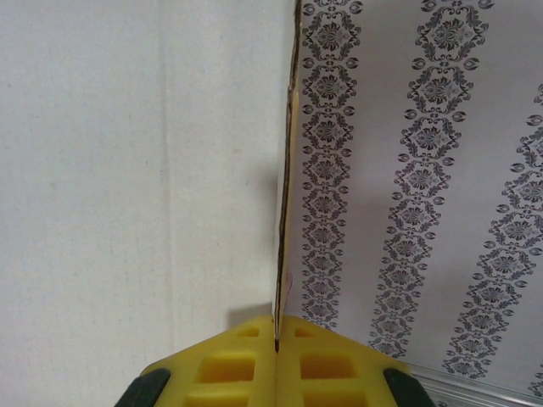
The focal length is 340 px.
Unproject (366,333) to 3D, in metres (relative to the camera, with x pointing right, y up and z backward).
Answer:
(0.181, -0.243, -0.638)

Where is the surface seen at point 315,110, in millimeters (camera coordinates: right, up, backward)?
(59, 132, -456)

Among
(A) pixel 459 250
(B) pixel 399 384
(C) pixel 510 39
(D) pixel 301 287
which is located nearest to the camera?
(B) pixel 399 384

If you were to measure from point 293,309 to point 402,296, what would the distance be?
21.2 centimetres

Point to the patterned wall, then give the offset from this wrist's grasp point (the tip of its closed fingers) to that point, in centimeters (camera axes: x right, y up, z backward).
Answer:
(407, 170), offset (18.6, 8.6, -36.3)

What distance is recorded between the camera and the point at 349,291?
598 millimetres

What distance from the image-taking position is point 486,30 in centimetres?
35.4

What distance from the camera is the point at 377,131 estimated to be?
444 mm

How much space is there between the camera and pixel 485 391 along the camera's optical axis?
0.59 metres

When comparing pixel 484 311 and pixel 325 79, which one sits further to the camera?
pixel 484 311

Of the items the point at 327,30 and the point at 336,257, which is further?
the point at 336,257

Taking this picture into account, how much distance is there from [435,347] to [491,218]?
279 mm

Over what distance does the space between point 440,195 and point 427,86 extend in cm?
15.0

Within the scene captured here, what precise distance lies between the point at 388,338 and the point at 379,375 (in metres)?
0.64

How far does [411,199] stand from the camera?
47.6 centimetres

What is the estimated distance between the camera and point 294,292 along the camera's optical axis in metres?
0.64

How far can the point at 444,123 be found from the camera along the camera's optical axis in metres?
0.41

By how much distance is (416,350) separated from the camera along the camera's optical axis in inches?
24.27
